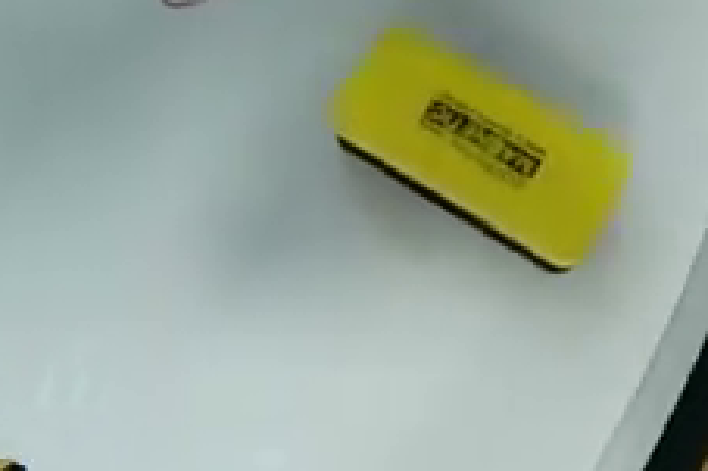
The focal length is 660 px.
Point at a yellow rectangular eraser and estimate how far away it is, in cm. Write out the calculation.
Position in the image: (456, 132)
Edge pixels: (353, 72), (606, 219)
Size in the image = sqrt((606 - 353)**2 + (219 - 72)**2) = 293 px
Real size ~ 10.9 cm
Distance = focal length * real size / size in the image = 660 * 10.9 / 293 = 24.6 cm
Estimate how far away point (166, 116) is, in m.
0.266
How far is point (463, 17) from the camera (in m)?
0.283
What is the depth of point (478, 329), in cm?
24.5
